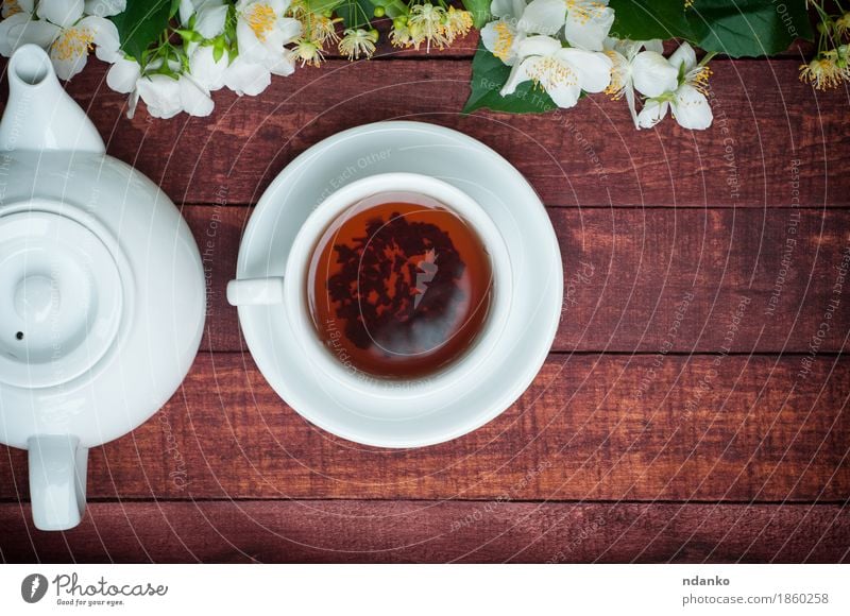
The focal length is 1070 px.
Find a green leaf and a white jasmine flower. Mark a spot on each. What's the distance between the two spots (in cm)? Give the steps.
Green leaf: pixel (493, 84), depth ≈ 51.5 cm
White jasmine flower: pixel (559, 69), depth ≈ 48.4 cm
Offset across the image ≈ 2.8 cm
Depth offset = 51.5 - 48.4 = 3.1 cm
Straight-line distance = √(offset across the image² + depth offset²) = √(2.8² + 3.1²) = 4.2 cm
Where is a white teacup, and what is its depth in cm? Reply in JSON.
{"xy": [304, 254], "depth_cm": 46.1}
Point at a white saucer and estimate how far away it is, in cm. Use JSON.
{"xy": [521, 250], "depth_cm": 49.9}
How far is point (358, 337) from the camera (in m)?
0.50
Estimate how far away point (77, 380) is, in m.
0.44
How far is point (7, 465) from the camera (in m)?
0.54
